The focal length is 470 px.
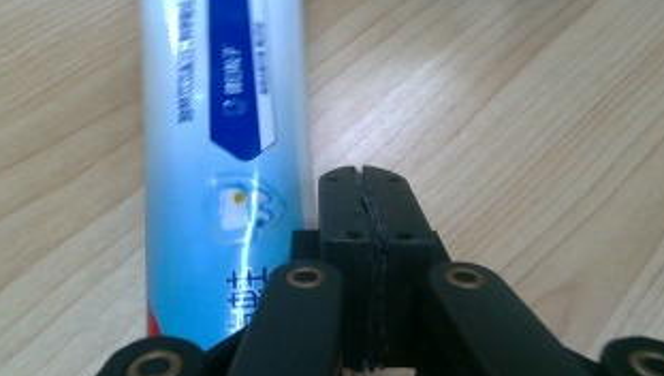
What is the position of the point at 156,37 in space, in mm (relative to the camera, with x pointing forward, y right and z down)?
(118, -44, -38)

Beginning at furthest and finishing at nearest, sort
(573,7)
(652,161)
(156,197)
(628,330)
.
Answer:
(573,7), (652,161), (628,330), (156,197)

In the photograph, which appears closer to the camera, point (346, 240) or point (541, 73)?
point (346, 240)

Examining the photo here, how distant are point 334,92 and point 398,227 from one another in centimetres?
7.1

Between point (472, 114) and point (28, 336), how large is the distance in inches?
5.49

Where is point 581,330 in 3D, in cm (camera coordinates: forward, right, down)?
(12.7, 7.0, 4.0)

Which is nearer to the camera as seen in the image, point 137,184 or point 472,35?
point 137,184

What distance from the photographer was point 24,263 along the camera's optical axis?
0.12 meters

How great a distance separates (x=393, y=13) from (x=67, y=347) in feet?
0.46

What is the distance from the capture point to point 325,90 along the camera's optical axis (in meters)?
0.15

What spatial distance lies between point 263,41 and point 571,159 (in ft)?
0.33

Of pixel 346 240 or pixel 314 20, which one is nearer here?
pixel 346 240

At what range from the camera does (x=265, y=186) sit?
0.344ft

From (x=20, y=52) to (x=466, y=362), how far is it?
152mm

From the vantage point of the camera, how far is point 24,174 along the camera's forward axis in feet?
0.42

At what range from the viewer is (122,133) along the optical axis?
5.29 inches

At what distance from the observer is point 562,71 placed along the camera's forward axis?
0.16 metres

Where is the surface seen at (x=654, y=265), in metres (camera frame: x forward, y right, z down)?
(0.136, 0.096, 0.023)

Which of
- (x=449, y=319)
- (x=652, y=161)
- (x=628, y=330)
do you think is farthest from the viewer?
(x=652, y=161)

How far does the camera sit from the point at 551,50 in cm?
16.2

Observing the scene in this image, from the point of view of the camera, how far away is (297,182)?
0.323 ft

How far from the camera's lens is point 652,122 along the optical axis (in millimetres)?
155

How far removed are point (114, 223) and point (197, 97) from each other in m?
0.04
